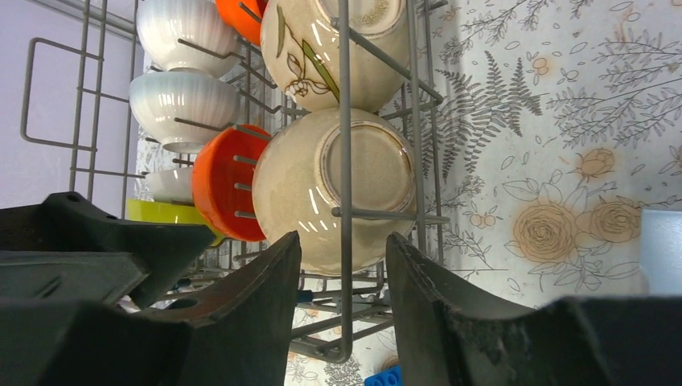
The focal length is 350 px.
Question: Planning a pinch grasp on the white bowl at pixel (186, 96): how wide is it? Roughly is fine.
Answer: 11 cm.

